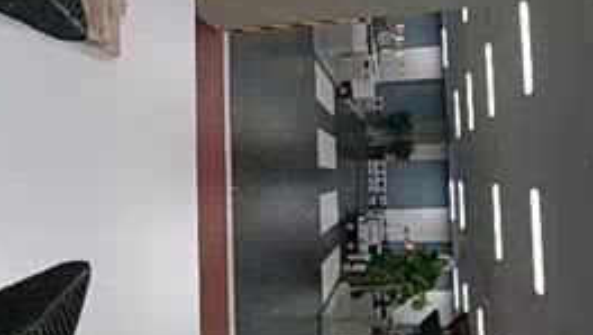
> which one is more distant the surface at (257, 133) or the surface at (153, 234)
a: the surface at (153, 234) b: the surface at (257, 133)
b: the surface at (257, 133)
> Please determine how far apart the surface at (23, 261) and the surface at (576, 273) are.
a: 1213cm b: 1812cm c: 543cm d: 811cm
c: 543cm
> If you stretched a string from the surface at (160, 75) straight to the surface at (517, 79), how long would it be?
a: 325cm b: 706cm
b: 706cm
